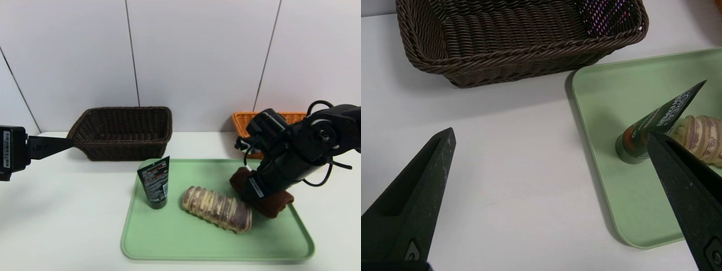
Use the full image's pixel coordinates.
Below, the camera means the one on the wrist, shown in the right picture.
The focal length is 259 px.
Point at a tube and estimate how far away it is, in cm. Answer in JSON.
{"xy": [657, 123], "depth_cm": 26.9}
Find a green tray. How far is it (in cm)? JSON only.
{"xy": [634, 216], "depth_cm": 33.1}
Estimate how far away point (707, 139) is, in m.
0.331
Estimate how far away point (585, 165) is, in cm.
35.4
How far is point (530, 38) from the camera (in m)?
0.415
